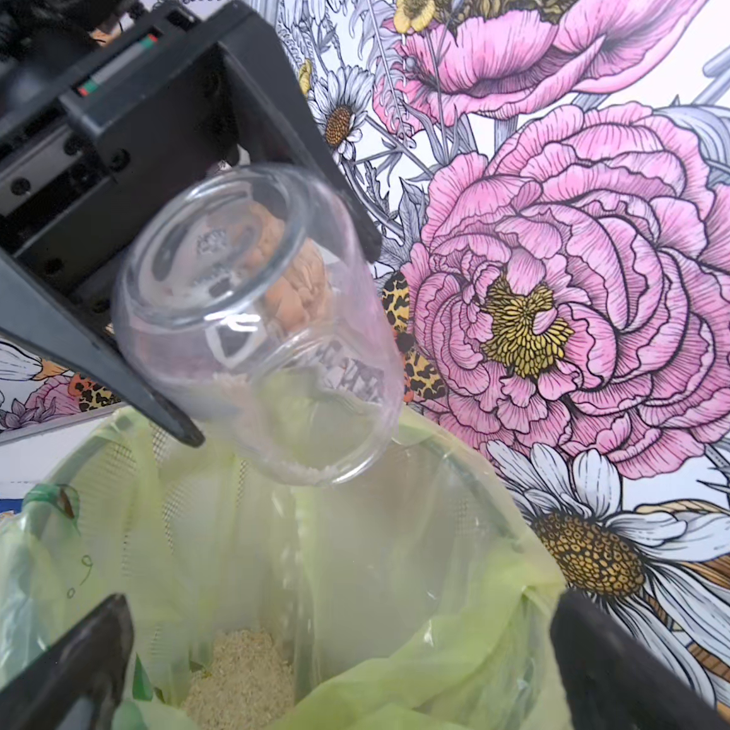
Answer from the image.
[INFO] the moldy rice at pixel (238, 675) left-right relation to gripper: left
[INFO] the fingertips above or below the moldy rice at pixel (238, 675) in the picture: above
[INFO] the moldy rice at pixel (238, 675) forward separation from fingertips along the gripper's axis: 13.9 centimeters
